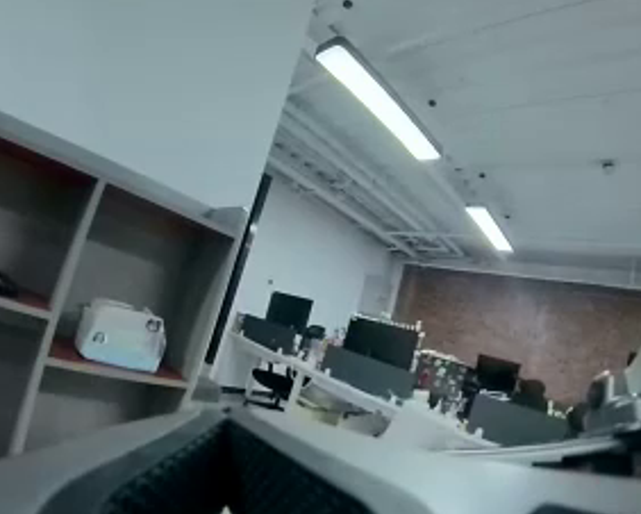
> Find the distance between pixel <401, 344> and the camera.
254.2 centimetres.
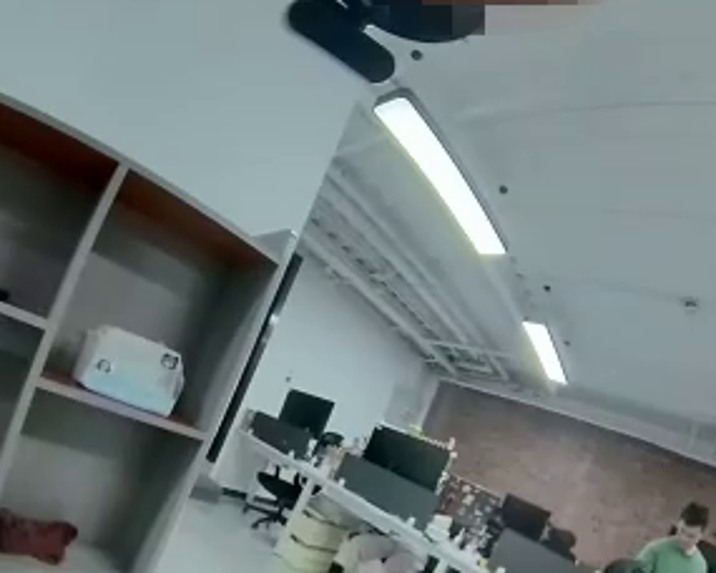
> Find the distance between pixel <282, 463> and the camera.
286.3 centimetres.
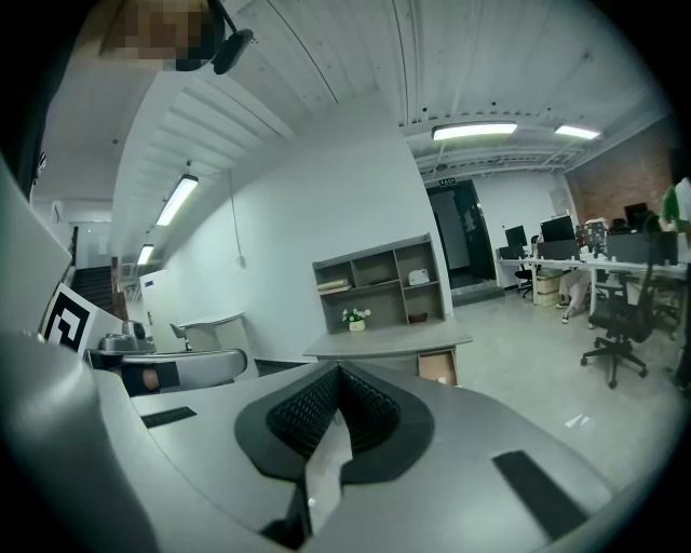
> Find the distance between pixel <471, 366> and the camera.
115.3 centimetres.
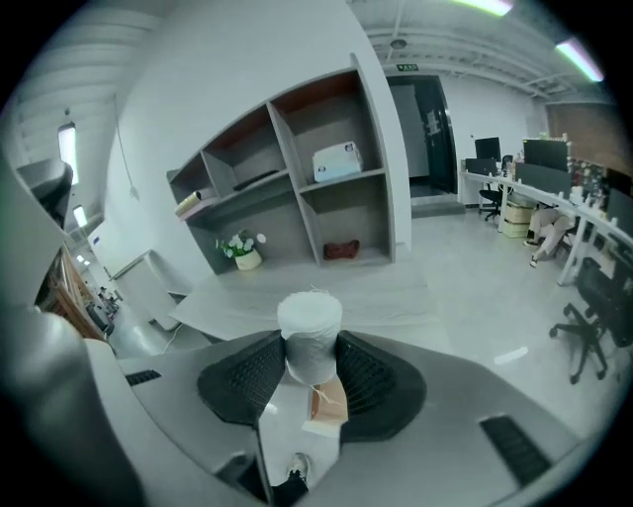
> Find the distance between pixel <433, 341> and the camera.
21.3 centimetres.
